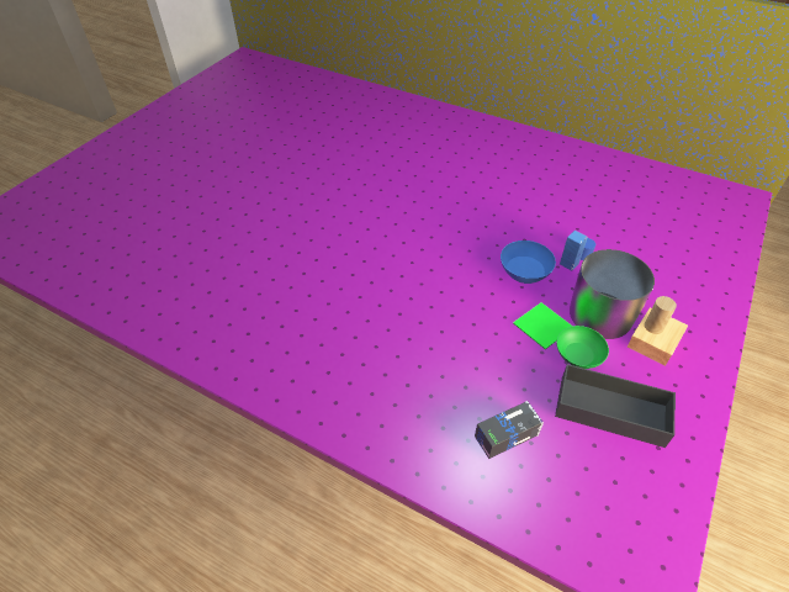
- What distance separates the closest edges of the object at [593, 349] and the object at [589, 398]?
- approx. 0.6 inches
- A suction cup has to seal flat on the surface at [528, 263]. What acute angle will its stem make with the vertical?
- approx. 2°
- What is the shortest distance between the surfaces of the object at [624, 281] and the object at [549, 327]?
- approx. 0.3 inches
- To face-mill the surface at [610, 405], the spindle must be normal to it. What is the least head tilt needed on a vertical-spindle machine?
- approx. 0°
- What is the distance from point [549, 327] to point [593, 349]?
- approx. 3.4 inches
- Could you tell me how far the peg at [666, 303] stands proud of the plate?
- approx. 2.5 inches
